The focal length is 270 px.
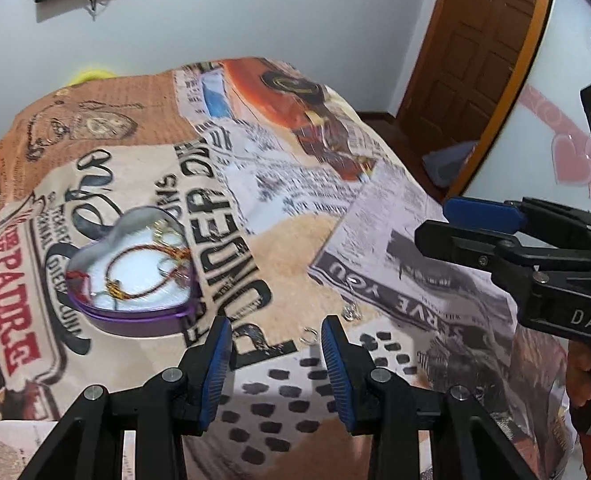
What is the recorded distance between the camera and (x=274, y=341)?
14.8 centimetres

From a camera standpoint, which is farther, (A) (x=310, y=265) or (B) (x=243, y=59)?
(B) (x=243, y=59)

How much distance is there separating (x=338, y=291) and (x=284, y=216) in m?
0.082

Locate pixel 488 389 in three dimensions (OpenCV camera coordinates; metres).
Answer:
(0.130, 0.094, 0.125)

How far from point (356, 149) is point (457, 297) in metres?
0.367

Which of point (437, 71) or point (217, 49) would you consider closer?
point (217, 49)

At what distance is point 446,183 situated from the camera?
1452 millimetres

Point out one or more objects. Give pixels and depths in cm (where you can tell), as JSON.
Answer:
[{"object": "silver earring", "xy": [351, 309], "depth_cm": 17.7}, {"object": "wooden door", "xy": [476, 59]}, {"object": "small silver ring", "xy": [309, 334]}, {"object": "red-brown cord bracelet", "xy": [144, 270]}]

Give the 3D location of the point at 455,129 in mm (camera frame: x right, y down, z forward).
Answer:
(1123, -779, 1549)

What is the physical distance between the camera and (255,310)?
162mm

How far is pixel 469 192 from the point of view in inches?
42.86

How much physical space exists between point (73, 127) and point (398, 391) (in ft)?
1.721

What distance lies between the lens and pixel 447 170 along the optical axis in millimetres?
1424

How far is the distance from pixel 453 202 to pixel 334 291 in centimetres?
10.3

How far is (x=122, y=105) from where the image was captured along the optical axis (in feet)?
1.415

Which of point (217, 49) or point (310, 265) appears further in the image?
point (217, 49)

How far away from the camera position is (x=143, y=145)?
308 millimetres

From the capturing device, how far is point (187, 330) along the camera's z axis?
171mm
